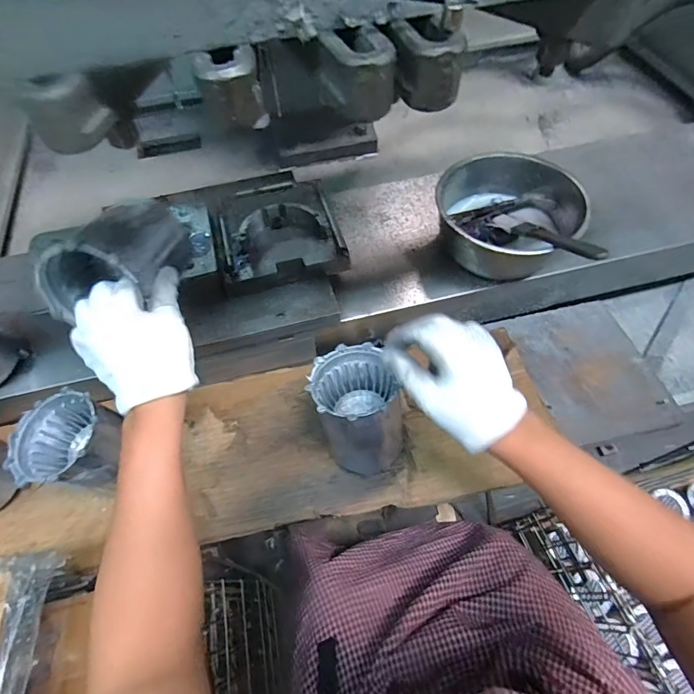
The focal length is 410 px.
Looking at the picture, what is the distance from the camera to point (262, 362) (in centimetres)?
56.0

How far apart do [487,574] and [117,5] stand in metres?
0.666

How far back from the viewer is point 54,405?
434 millimetres

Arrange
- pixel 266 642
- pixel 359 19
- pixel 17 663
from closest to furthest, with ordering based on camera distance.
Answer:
pixel 359 19 < pixel 17 663 < pixel 266 642

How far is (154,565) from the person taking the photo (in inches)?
11.51

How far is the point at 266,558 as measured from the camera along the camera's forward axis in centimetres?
114.2

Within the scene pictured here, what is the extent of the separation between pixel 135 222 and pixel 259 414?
0.262m

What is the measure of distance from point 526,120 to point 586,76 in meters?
0.223

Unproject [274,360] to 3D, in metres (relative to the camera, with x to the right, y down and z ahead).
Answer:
(-0.098, 0.020, 0.554)

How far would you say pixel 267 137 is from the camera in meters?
0.922

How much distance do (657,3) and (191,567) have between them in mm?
1325

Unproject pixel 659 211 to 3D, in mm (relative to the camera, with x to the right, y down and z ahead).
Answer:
(481, -206, 662)

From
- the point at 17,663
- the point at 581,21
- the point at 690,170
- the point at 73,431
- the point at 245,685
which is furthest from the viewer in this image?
the point at 245,685

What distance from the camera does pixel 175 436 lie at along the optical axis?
340 millimetres

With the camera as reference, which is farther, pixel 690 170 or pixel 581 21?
pixel 690 170

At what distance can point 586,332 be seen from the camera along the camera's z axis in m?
0.592

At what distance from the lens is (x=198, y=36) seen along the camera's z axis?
20.3 centimetres

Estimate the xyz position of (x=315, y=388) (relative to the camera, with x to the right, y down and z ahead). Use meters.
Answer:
(-0.034, 0.046, 0.432)

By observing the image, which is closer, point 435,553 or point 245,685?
point 435,553

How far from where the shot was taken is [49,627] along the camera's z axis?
1.342 feet

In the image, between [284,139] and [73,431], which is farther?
[284,139]

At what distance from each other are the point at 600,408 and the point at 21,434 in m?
0.659

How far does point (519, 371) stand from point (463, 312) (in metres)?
0.117
